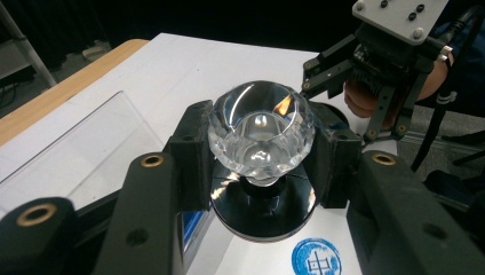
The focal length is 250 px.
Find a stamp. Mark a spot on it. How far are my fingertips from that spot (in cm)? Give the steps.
Where the fingertips would meet: pixel (253, 127), depth ≈ 10.8 cm
Stamp: pixel (316, 257), depth ≈ 22.2 cm
Forward = object depth − fingertip depth = 22.2 − 10.8 = 11.4 cm
Right of the fingertips ≈ 6.1 cm
Down from the fingertips ≈ 11.2 cm
Total distance = √(forward² + right² + down²) = √(11.4² + 6.1² + 11.2²) = 17.1 cm
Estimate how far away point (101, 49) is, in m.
2.124
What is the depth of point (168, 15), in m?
1.073
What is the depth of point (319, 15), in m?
0.775
